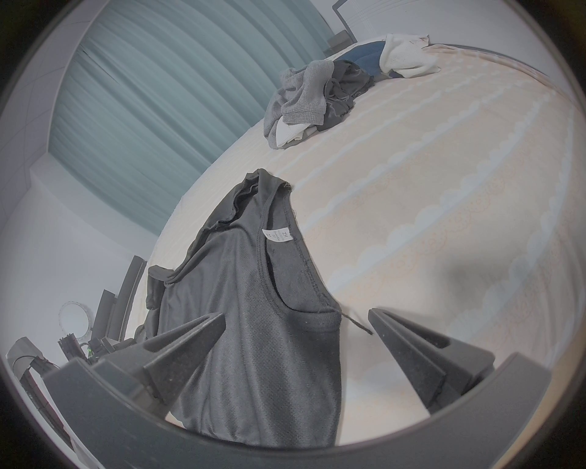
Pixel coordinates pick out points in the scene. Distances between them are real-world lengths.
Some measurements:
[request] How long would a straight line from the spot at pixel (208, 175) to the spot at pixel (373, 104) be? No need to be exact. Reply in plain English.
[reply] About 96 cm apart.
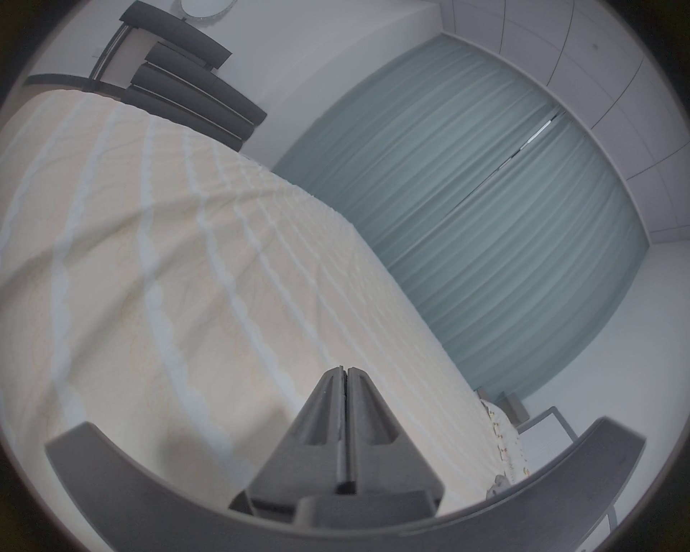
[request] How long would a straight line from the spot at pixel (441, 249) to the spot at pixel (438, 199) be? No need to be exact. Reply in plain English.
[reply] About 39 cm apart.
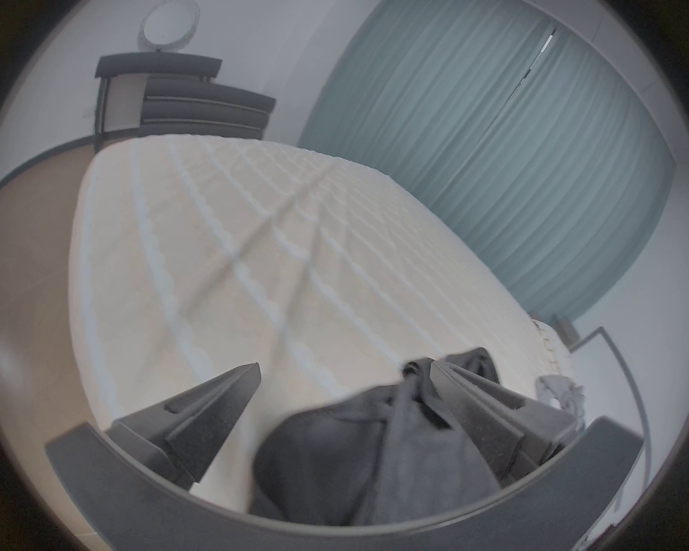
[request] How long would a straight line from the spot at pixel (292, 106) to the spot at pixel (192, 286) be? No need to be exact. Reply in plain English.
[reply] About 227 cm apart.
